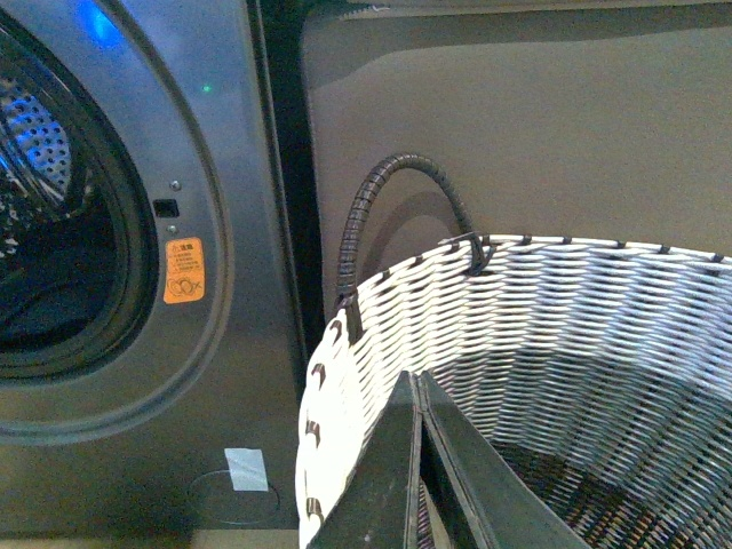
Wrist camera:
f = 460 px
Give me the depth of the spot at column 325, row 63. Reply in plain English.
329 mm or so.
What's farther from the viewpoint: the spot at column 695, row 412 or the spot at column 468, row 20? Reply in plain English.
The spot at column 695, row 412 is deeper.
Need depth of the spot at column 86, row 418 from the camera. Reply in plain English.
Close to 493 mm.
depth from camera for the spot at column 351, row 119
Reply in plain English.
347 mm, roughly.
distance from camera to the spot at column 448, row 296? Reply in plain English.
It's roughly 385 mm from the lens.
